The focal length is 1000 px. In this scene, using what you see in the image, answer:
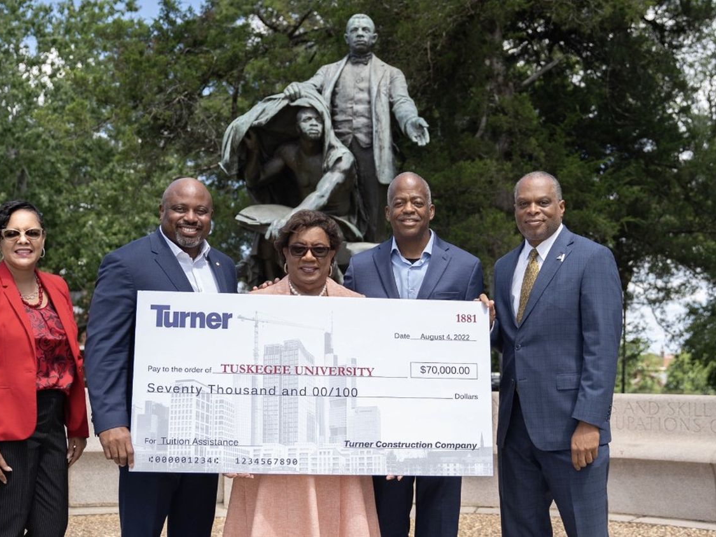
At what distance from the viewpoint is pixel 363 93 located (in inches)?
329

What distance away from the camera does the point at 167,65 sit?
65.1 feet

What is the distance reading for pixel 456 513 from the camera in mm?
4488

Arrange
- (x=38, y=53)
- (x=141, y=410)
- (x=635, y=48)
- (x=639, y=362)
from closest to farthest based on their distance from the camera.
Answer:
(x=141, y=410) → (x=635, y=48) → (x=38, y=53) → (x=639, y=362)

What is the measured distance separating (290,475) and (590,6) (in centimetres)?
1582

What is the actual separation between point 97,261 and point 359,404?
75.7ft

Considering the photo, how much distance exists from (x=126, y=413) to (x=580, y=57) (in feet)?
64.6

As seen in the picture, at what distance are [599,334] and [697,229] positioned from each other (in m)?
18.6

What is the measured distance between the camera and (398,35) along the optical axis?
56.2 ft

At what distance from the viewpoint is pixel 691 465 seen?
7797 mm

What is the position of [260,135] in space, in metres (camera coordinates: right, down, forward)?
(-0.79, -1.09, 8.12)

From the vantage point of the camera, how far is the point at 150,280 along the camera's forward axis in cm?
430

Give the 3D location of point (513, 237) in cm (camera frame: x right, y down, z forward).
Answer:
(256, -52, 1654)

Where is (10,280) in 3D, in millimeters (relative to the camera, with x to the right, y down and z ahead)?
(-1467, 50, 4172)

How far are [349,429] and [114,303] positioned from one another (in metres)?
1.14

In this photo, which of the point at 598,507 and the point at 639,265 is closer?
the point at 598,507

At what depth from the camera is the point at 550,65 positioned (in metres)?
21.8

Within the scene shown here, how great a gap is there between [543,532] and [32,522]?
2.22 metres

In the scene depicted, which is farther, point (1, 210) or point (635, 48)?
point (635, 48)

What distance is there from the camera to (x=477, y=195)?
1749 centimetres

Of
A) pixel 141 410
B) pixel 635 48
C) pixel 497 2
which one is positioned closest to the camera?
pixel 141 410

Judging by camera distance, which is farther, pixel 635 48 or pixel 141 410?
pixel 635 48

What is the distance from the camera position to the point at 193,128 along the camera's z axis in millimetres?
19878
